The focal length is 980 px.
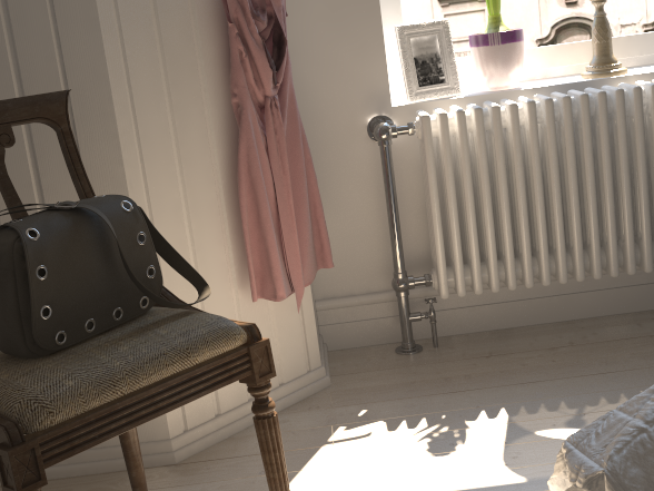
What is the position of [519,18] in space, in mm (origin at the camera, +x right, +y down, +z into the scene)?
(589, -693, 2992)

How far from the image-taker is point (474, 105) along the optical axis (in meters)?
2.69

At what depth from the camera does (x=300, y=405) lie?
2.55 metres

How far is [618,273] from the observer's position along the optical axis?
275 cm

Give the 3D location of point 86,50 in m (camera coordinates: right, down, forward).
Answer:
(-0.52, -0.42, 2.10)

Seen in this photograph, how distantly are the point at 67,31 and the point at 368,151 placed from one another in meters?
1.01

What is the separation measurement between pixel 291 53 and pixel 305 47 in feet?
0.14

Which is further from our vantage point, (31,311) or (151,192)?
(151,192)

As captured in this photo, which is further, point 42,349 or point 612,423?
point 42,349

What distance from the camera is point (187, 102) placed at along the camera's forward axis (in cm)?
227

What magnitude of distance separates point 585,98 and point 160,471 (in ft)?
4.78

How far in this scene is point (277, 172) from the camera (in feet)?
7.89

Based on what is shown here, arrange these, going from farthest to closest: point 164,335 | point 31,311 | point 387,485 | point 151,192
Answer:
point 151,192, point 387,485, point 164,335, point 31,311

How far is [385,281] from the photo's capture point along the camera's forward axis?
9.52 ft

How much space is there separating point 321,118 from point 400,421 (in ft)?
2.98

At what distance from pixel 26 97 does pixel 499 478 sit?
48.3 inches

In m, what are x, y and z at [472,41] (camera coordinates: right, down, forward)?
(0.42, -0.59, 2.84)

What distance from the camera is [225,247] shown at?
239 cm

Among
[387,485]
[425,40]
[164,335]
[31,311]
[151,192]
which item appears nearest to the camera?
[31,311]

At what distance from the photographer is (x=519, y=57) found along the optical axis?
9.25 ft

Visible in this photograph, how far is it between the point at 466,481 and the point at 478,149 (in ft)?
3.20

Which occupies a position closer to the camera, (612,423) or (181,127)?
(612,423)

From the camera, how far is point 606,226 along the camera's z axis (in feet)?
8.94
